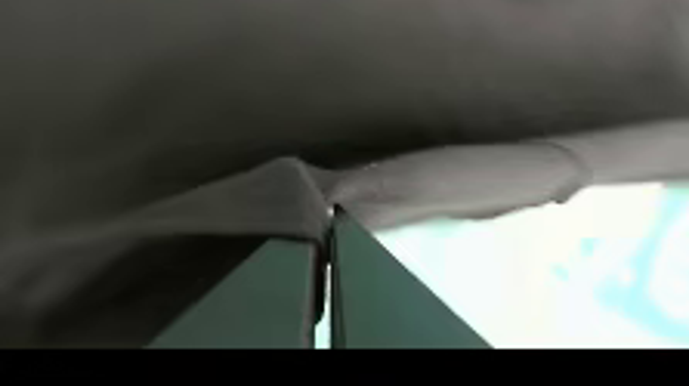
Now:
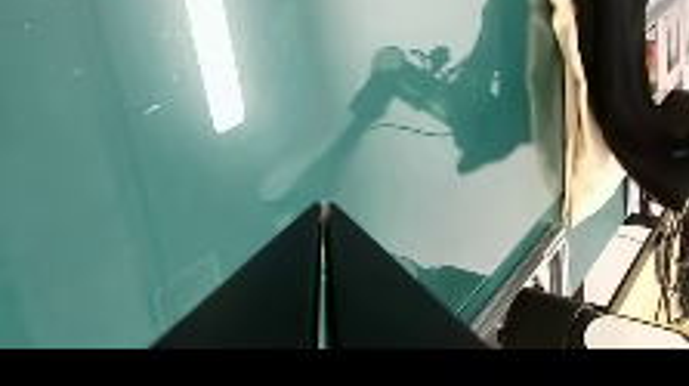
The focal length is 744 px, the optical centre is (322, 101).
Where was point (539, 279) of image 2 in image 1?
out of view
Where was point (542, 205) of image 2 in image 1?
out of view
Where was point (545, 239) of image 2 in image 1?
out of view
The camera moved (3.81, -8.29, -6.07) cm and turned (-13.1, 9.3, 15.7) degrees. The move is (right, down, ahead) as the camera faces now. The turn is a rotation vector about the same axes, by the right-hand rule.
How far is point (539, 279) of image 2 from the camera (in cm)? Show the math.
Match in image 1: out of view, so can't triangulate
Depth ≈ 87.8 cm
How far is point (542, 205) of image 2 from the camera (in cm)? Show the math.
Match in image 1: out of view, so can't triangulate
Depth ≈ 85.2 cm
